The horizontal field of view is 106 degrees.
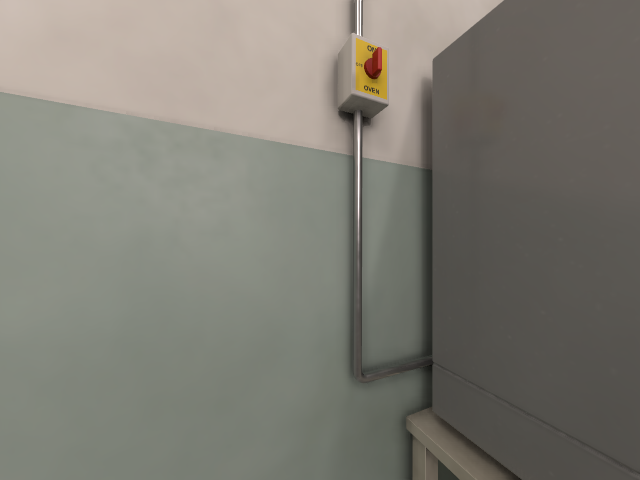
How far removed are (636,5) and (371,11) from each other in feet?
1.45

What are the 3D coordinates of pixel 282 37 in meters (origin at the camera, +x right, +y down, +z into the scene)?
(-0.072, -0.391, 0.462)

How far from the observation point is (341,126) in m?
0.52

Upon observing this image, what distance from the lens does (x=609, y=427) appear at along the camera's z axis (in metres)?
0.31

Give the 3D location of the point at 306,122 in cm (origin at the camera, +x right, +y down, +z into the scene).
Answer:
(-2.7, -23.6, 48.1)

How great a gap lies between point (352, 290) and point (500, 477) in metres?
0.41

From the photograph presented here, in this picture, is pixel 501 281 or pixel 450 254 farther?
pixel 450 254

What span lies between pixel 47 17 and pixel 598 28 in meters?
0.75

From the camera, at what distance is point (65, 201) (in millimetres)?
329

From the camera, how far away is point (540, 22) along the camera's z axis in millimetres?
381

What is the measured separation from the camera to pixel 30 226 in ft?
1.03

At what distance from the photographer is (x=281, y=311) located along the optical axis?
453 mm

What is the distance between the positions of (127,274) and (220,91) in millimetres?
335

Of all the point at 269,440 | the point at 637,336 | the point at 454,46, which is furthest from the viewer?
the point at 454,46

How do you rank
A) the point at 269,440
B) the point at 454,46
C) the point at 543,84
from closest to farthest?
the point at 543,84 < the point at 269,440 < the point at 454,46

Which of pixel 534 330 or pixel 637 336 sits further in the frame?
pixel 534 330

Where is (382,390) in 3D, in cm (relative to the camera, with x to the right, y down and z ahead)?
(14.3, 34.5, 54.9)

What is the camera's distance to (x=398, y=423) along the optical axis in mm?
567

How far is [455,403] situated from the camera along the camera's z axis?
19.96 inches

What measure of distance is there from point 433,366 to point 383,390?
0.424ft

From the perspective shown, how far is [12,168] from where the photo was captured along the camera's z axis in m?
0.31

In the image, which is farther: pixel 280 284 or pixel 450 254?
pixel 450 254

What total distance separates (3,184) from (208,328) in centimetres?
32.2
